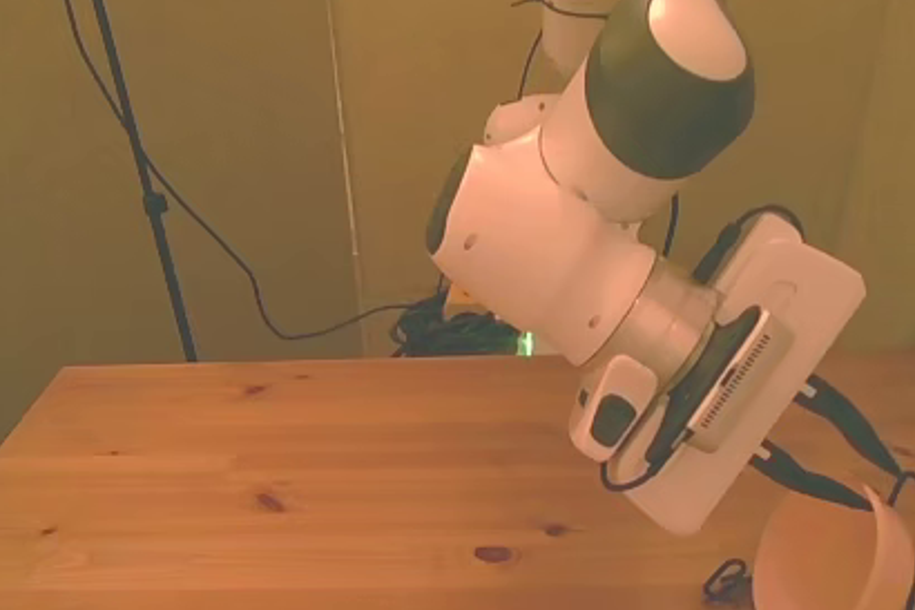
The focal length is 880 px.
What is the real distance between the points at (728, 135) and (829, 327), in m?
0.14
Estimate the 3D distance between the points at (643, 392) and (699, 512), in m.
0.09
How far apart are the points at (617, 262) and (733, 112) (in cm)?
10.2
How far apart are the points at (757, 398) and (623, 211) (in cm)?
14.4
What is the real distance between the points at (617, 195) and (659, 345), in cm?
9.6
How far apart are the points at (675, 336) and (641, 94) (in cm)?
13.6
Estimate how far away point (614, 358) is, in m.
0.53
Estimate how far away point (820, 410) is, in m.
0.56
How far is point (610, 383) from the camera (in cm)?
53.4
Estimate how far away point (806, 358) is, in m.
0.55
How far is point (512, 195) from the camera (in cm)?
51.3
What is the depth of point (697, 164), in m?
0.51
